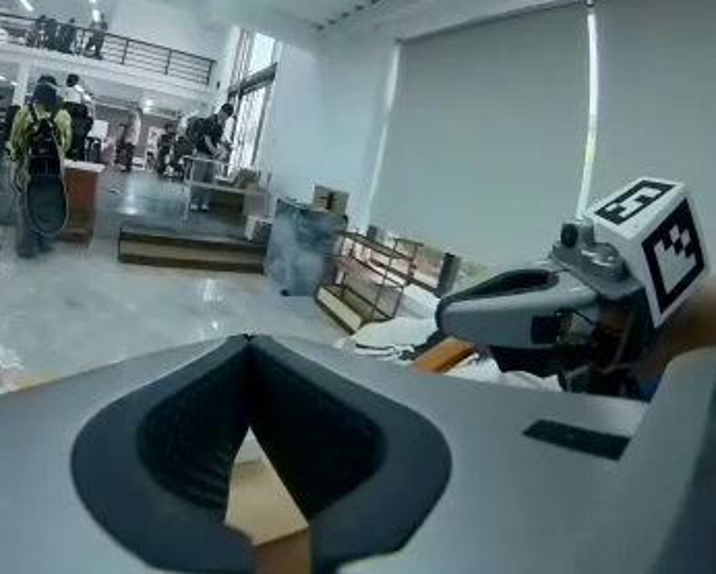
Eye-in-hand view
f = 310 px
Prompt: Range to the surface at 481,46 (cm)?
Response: 204.9 cm

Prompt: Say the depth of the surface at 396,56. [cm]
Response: 260.4 cm

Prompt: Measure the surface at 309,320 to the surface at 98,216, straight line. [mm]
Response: 2455 mm

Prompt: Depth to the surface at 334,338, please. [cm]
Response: 242.8 cm

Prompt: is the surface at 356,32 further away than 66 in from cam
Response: yes

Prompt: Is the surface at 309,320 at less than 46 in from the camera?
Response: no

